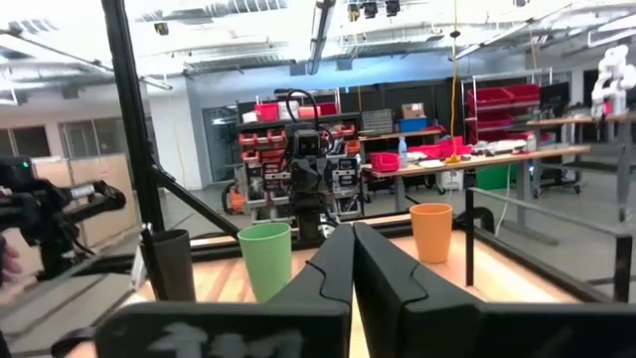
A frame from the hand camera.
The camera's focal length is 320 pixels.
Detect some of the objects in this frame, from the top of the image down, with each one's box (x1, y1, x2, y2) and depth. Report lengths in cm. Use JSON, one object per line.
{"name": "computer monitor", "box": [540, 82, 570, 117], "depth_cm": 373.6}
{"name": "red storage bin", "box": [504, 84, 540, 105], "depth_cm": 447.9}
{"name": "red storage bin", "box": [467, 88, 513, 113], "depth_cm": 454.6}
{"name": "cardboard box", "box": [401, 103, 425, 118], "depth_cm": 460.6}
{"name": "red storage bin", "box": [254, 103, 279, 121], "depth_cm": 237.0}
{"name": "blue storage bin", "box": [398, 117, 427, 132], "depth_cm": 461.3}
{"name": "clear plastic bottle", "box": [398, 136, 408, 168], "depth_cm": 256.0}
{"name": "red storage bin", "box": [408, 144, 441, 159], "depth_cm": 267.2}
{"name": "red storage bin", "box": [371, 152, 399, 172], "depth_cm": 240.0}
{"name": "orange cup", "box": [409, 203, 452, 264], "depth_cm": 59.3}
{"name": "green cup", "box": [238, 223, 291, 303], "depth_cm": 48.6}
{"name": "black cup", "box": [141, 230, 196, 301], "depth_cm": 50.1}

